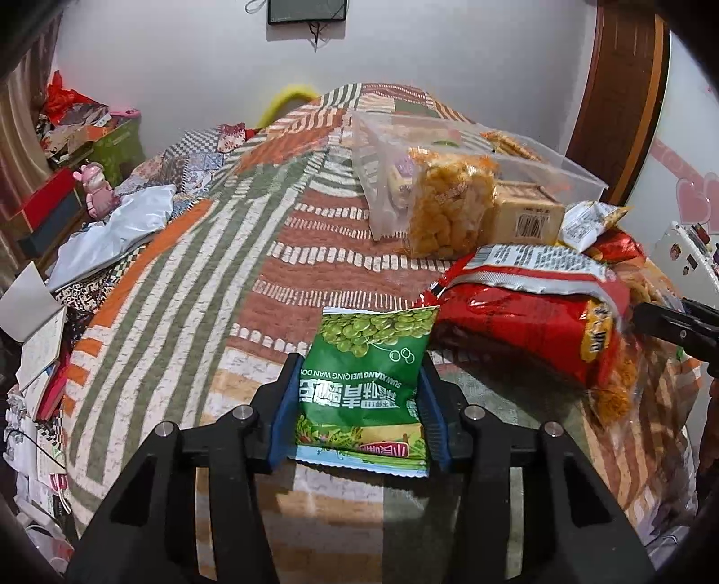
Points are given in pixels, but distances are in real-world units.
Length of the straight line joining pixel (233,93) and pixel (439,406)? around 66.8 inches
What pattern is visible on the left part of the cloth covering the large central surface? Green and white stripes.
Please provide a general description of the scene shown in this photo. A black two-jawed gripper holds a small green packet above a surface covered with a patterned cloth. Several other packaged items, including a large red bag, lie to the right near a clear plastic container. Assorted belongings are piled along the left side of the room, and a brown door is visible in the background.
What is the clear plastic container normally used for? Storing or holding items.
